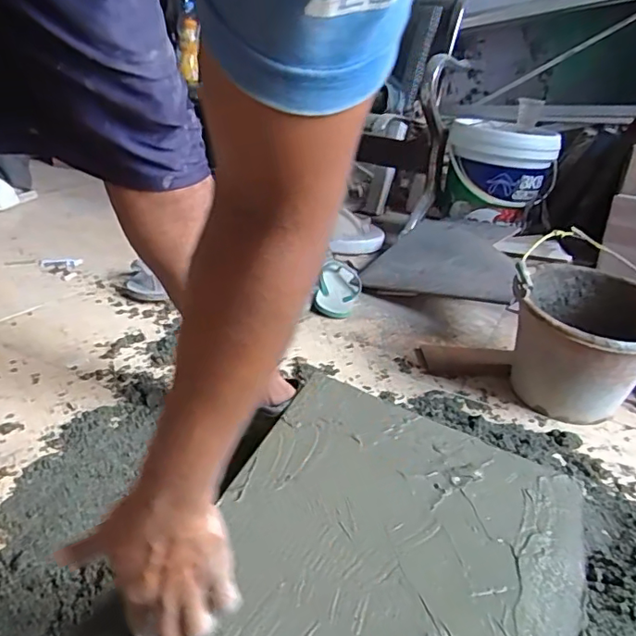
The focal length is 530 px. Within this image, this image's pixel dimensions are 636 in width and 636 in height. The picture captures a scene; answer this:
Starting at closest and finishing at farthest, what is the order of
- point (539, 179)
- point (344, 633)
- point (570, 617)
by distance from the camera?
point (344, 633) → point (570, 617) → point (539, 179)

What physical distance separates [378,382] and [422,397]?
8.3cm

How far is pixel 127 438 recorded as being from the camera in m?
0.745

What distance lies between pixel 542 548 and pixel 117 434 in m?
0.572

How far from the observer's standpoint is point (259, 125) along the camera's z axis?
278mm

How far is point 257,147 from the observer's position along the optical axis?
0.930ft

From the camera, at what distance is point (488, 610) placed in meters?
0.501

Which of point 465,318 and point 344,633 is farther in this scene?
point 465,318

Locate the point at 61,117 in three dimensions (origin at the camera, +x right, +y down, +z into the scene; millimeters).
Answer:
(-239, -186, 538)

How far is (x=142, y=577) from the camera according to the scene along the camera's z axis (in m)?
0.396

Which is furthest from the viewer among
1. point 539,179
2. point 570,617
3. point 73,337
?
point 539,179

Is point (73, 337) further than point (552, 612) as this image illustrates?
Yes

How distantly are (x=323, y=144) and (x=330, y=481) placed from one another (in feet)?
1.397

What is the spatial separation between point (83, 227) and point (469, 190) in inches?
41.15

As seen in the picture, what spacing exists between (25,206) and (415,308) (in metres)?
1.218

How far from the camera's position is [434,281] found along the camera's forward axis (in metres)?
1.249

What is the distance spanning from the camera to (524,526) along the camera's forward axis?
23.58 inches

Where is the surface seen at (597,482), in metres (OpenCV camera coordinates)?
(0.413, 0.244, 0.738)

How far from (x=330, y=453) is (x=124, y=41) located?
0.468 metres

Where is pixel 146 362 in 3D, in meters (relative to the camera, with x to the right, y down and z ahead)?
(-0.293, 0.081, 0.938)

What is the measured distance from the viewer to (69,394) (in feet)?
2.737

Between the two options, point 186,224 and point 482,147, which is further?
point 482,147

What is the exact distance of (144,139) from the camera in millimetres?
558
